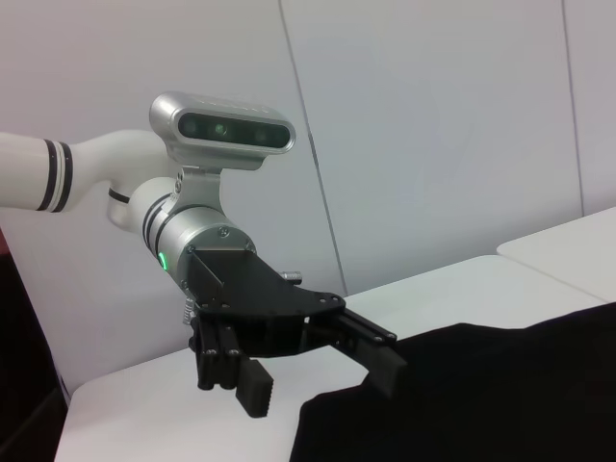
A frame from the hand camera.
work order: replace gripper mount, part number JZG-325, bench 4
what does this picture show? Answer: a white robot arm with a black gripper and a silver camera on its wrist hangs over a white table with a dark cloth on it.
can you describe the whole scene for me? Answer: a robot arm reaches in from the left, with its gripper pointing down over a white surface. black fabric is spread across the lower right, and pale panels with thin dark seams make up the background. there's a small green light glowing on the arm's wrist.
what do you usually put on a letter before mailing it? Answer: a postage stamp
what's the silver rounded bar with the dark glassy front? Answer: a depth camera
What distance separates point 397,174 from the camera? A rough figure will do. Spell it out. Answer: eight hundred twenty-three millimetres
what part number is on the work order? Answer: JZG-325
